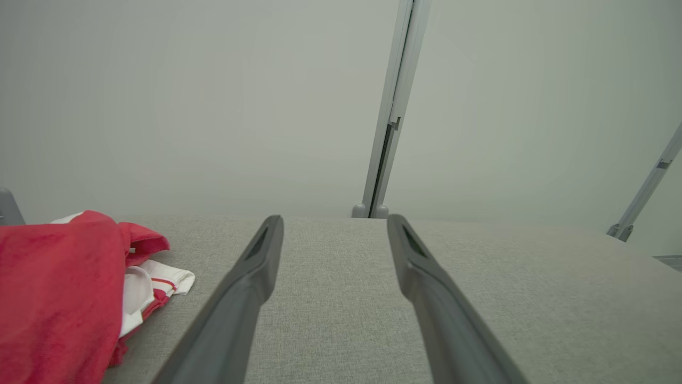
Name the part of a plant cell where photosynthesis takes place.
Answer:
The chloroplast
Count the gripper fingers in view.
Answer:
There are two gripper fingers in view.
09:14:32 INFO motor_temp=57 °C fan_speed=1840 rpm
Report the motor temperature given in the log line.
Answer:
57 °C
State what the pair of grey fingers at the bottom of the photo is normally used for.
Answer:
They are used for gripping and picking up objects.
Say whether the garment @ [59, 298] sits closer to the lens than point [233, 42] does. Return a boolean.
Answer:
True
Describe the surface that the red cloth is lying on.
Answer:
A flat, grey, fabric-like surface
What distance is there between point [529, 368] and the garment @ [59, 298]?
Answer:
14.1 inches
